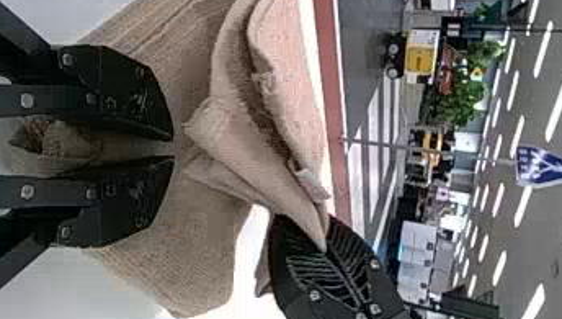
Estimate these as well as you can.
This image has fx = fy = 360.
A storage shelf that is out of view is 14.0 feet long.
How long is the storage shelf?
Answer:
The storage shelf is 14.0 feet long.
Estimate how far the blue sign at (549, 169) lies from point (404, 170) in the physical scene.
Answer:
5.74 m
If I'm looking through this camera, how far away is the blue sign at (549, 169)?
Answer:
2.71 m
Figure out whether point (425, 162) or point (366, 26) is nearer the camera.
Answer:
Point (366, 26)
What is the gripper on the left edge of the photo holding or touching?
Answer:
A beige cloth
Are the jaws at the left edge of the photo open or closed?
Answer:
Nearly closed
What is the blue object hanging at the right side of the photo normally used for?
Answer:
It looks like a sign, which is normally used to give people information or directions.
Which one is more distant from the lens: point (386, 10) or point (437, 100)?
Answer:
Point (437, 100)
